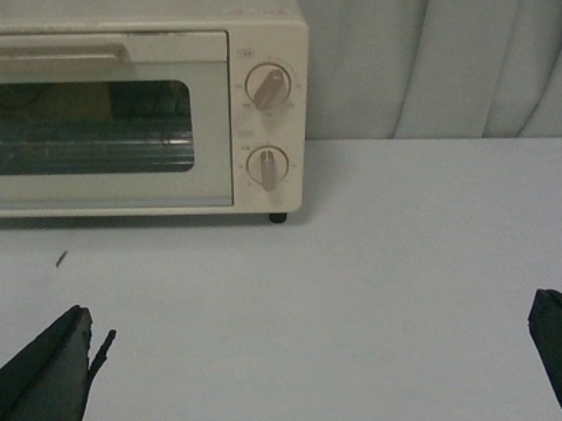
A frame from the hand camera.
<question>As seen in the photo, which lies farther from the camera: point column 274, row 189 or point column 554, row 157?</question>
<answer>point column 554, row 157</answer>
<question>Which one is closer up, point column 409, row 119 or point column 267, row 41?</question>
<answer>point column 267, row 41</answer>
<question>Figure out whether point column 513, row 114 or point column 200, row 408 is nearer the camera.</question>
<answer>point column 200, row 408</answer>
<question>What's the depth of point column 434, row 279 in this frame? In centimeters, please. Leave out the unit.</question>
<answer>50.2</answer>
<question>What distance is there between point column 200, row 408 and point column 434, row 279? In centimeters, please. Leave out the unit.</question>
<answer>24.2</answer>
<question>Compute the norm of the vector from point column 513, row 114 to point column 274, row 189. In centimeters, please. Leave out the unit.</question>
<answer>35.6</answer>
